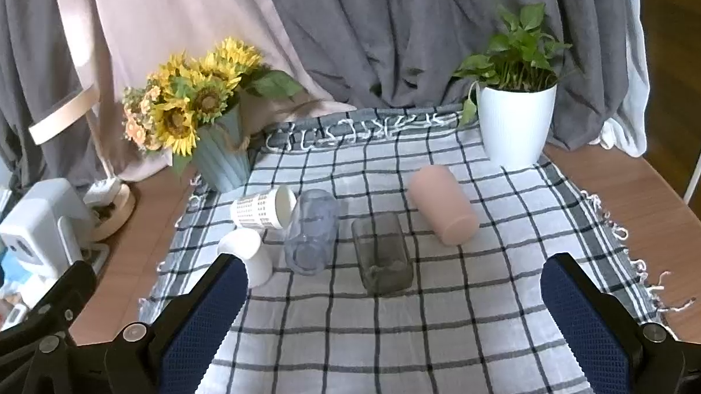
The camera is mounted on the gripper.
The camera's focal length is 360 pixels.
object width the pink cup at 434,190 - 6 cm
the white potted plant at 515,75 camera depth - 54 cm
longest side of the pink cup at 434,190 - 12 cm
